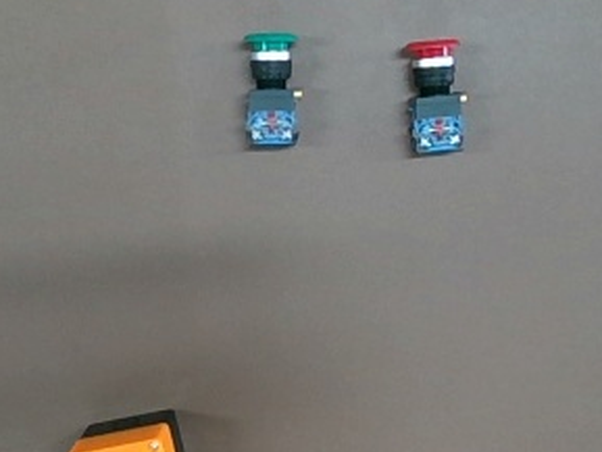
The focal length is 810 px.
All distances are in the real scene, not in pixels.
Say how far point column 161, row 182 is from point column 223, row 78. Reply in plain English.
The distance is about 0.089 metres.
Range to point column 161, row 176? Reply in plain English.
0.603 metres from the camera.
How far into the scene is point column 140, row 119, counting from the camera? Reply in plain English.
About 0.597 metres from the camera.
I'd like the distance from the camera to point column 176, row 371. Reply in plain English.
About 0.623 metres from the camera.
Q: distance between point column 288, row 253 and point column 421, row 123? Reply in plain English.
I'd say 0.137 metres.
